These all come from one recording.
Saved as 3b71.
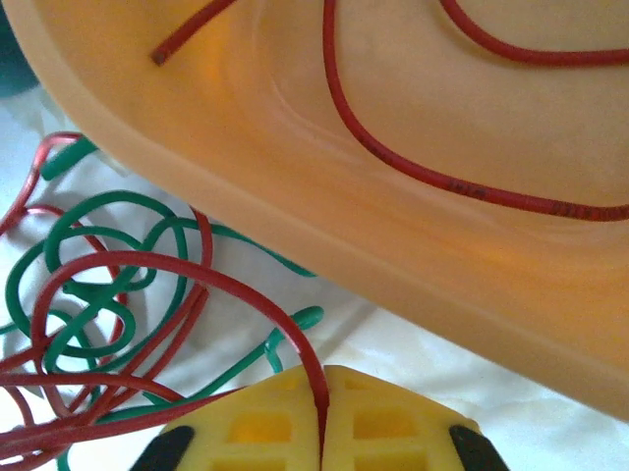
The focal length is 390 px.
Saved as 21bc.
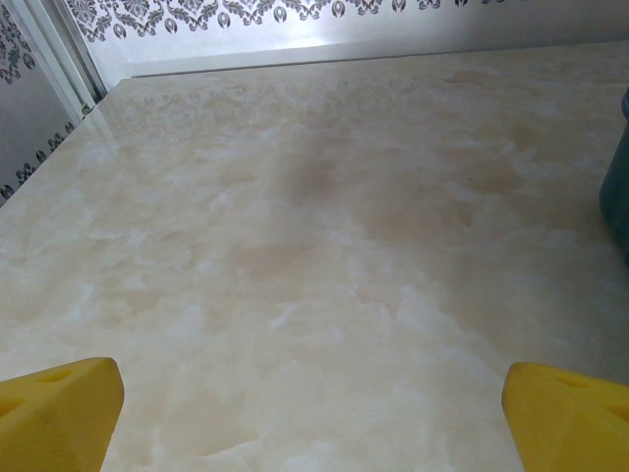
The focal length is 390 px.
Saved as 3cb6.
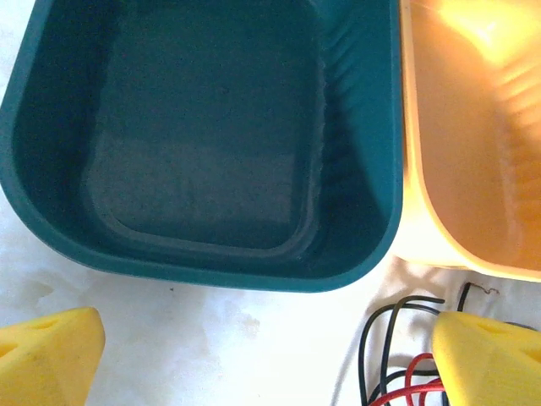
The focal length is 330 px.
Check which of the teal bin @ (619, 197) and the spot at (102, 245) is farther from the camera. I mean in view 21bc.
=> the spot at (102, 245)
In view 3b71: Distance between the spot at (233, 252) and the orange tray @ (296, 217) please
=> 7.6 centimeters
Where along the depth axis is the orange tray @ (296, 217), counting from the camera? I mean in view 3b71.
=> 5.3 centimeters
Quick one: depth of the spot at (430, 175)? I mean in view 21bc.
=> 25.5 centimeters
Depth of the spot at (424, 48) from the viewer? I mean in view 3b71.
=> 10.6 centimeters
